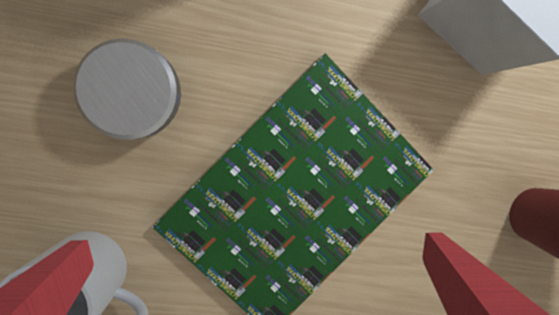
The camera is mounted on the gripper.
Ignoring sideways offset, the can is ahead of the fingertips along the gripper's pointing direction by 8.6 inches.
Seen from the wrist camera, the can is offset from the fingertips by 4.8 inches left.
Along where the gripper points, the separation between its tips and the book is 8.9 inches.
To aim the arm at the spot at (0, 276), jog it 10.1 inches left and 6.6 inches down.
The straight-line distance between the gripper tips and the spot at (227, 227) is 9.9 inches.
Horizontally, the book is offset from the gripper to the right.
